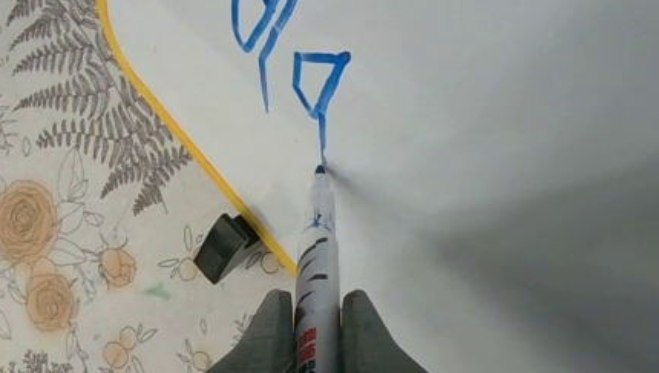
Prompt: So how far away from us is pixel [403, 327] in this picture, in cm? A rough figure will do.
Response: About 21 cm from the camera.

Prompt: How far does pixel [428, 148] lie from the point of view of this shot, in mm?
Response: Pixel [428, 148] sits about 162 mm away.

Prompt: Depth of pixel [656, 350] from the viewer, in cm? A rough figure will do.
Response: It's about 14 cm away.

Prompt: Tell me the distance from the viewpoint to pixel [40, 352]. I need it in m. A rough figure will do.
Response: Approximately 0.30 m.

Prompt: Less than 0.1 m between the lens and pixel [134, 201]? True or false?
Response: False.

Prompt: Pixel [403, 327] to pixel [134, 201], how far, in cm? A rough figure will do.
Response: That's roughly 14 cm.

